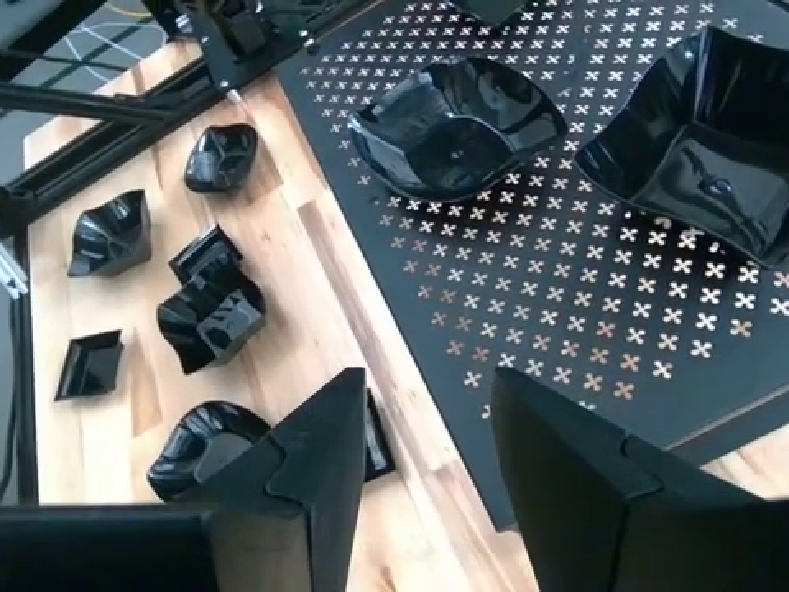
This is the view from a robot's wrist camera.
Measured at the fingertips, my distance to the glossy black plate seen at (742, 147) is 19.6 cm.
